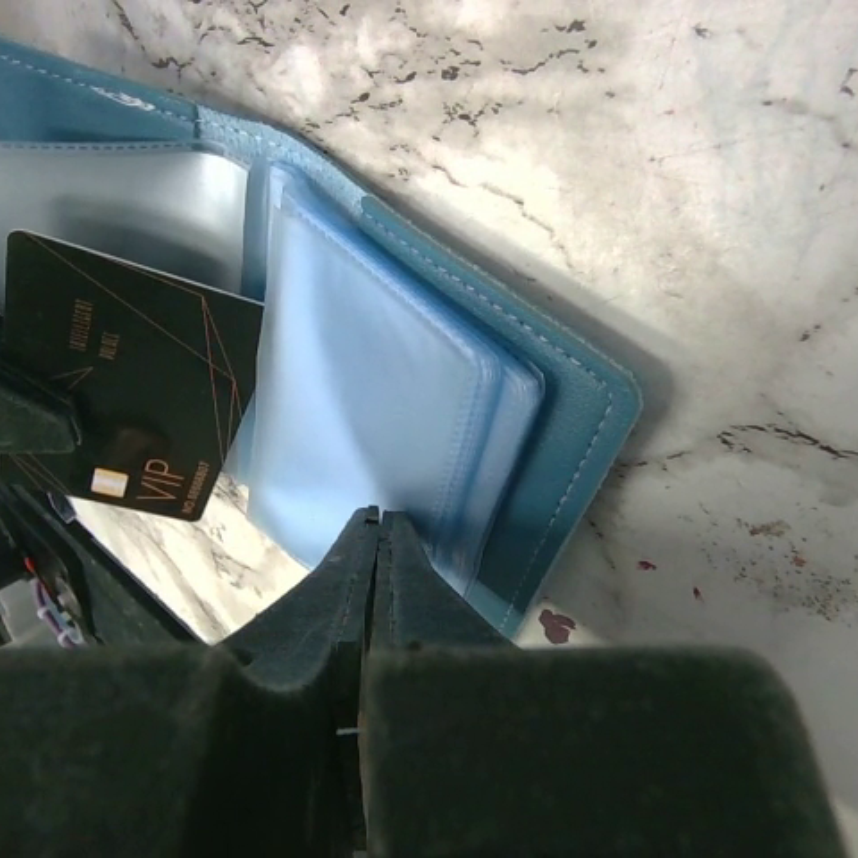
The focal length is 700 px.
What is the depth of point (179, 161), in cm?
13.6
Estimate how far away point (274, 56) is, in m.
0.129
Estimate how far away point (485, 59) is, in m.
0.100
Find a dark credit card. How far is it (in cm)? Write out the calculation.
Pixel: (152, 349)
Opposite edges: (15, 357), (245, 406)
Apparent span = √((245 - 15)² + (406 - 357)²) = 235 px
True span ≈ 5.1 cm
Depth = focal length · true span / apparent span = 700 · 5.1 / 235 = 15.2 cm
